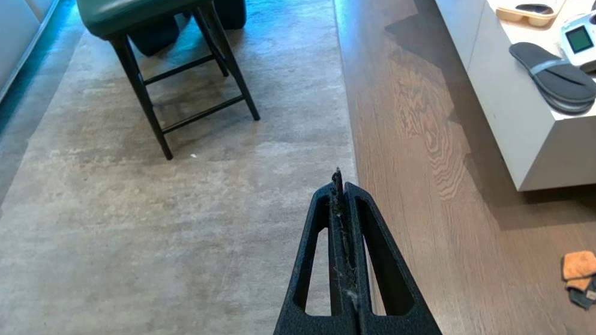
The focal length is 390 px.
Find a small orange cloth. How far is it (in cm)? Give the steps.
Pixel: (583, 265)
Edges: (564, 280), (595, 257)
Size in the image = sqrt((595 - 564)**2 + (280 - 257)**2) = 39 px
Actual size ~ 11.0 cm
Depth = focal length * actual size / size in the image = 390 * 11.0 / 39 = 110.0 cm
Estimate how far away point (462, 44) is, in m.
1.539
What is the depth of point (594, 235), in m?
1.196
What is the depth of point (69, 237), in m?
1.443
